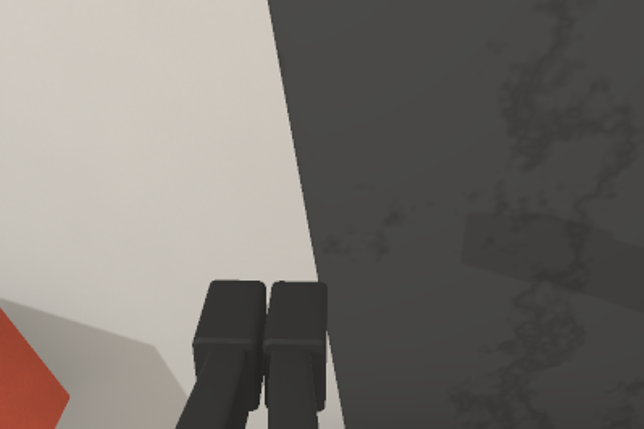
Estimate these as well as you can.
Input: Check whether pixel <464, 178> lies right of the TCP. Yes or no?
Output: yes
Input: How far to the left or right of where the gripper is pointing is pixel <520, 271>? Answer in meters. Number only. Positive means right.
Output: 0.061
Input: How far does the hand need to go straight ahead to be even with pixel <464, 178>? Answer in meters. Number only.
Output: 0.048
